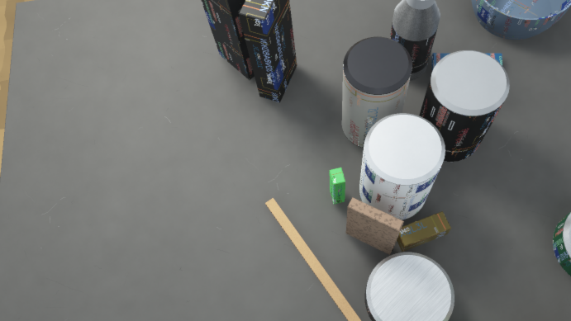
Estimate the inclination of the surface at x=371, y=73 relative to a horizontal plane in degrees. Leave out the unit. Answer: 0
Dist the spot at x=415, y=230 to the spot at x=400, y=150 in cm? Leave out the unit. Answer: 10.3
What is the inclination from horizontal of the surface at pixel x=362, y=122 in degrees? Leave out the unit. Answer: 90
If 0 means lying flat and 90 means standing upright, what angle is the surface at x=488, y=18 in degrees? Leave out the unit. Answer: 80
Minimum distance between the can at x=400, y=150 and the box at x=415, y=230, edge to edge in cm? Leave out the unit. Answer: 1.1
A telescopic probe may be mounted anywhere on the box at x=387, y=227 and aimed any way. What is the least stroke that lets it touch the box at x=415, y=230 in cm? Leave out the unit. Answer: 0.5
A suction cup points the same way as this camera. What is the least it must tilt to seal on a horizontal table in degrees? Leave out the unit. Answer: 26
